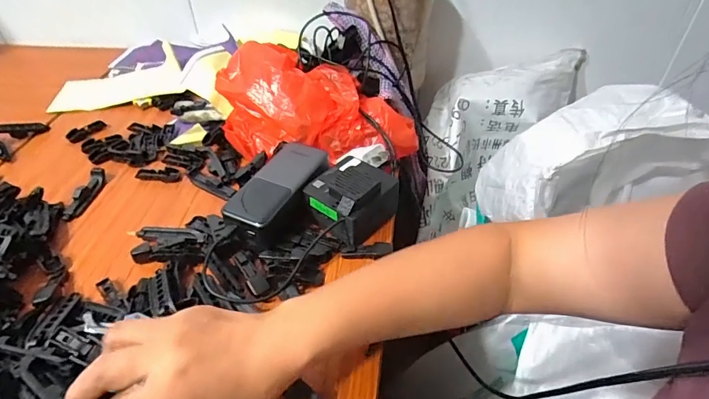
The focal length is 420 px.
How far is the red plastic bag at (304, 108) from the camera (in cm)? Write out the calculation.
Edges: (223, 127), (415, 129)
True size ≈ 24.3 cm
Size in pixels = √((415 - 223)² + (129 - 127)²) = 192 px
Distance = focal length · true size / size in pixels = 420 · 24.3 / 192 = 53.2 cm
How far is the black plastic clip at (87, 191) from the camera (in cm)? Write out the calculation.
Edges: (104, 170), (63, 220)
True size ≈ 7.4 cm
Size in pixels = √((104 - 63)² + (220 - 170)²) = 65 px
Distance = focal length · true size / size in pixels = 420 · 7.4 / 65 = 47.8 cm
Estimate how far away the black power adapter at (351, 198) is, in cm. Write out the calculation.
Edges: (321, 226), (385, 171)
True size ≈ 8.8 cm
Size in pixels = √((385 - 321)² + (226 - 171)²) = 84 px
Distance = focal length · true size / size in pixels = 420 · 8.8 / 84 = 44.0 cm
